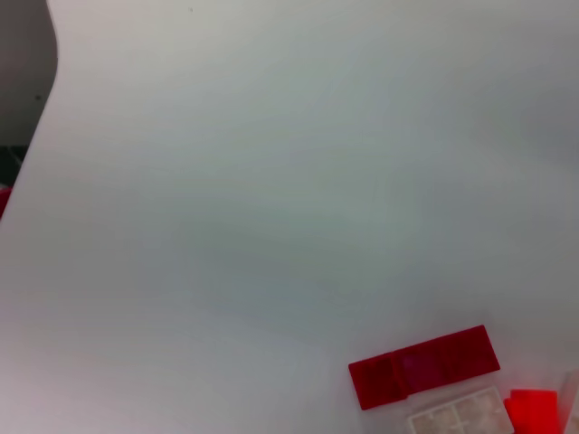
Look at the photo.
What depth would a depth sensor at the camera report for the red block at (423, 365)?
18.9 centimeters
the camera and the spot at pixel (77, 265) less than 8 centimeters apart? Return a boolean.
False
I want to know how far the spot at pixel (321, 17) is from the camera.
23.4 centimeters
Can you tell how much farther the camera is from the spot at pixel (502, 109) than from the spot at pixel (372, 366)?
3.4 centimeters
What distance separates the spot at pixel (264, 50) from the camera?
22.9 centimeters
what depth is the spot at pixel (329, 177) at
21.4 centimeters
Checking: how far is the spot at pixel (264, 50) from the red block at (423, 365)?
14.0 centimeters
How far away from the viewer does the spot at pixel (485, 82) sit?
22.6 centimeters
